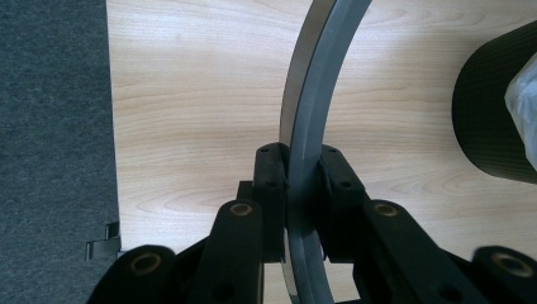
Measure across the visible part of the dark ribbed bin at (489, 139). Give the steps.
True size ≈ 17.0 cm
Opposite edges: (494, 39), (494, 175)
Size in the image = 175 - 39 = 136 px
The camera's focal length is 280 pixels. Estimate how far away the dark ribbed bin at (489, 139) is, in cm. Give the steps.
Distance from the camera = focal length × true size / size in the image = 280 × 17.0 / 136 = 35.0 cm
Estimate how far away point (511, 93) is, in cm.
25.4
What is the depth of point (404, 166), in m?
0.354
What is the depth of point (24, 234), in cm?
82.8
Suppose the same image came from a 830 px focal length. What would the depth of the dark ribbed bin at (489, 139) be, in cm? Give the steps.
Distance from the camera = focal length × true size / size in the image = 830 × 17.0 / 136 = 103.8 cm
